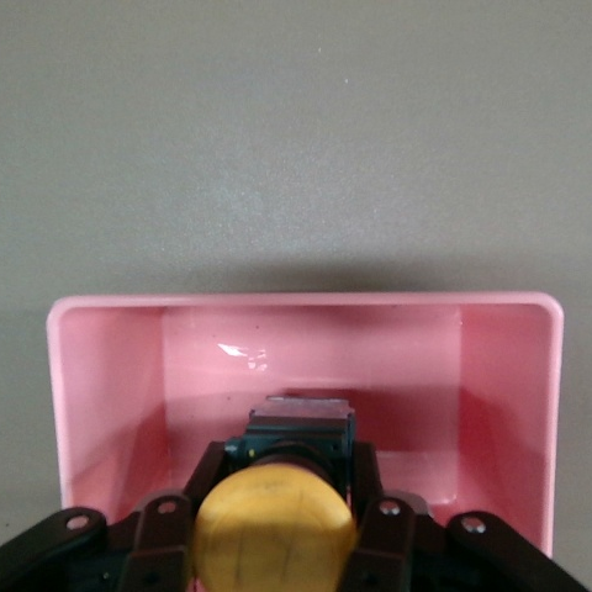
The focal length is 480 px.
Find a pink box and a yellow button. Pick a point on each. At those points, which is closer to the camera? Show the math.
Pink box: at (449, 376), depth ≈ 20.7 cm
Yellow button: at (274, 530), depth ≈ 10.7 cm
Comparison: 10.7 < 20.7
Closer to the camera: yellow button
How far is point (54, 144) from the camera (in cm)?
19.8
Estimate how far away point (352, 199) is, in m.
0.20
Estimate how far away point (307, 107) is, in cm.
19.8
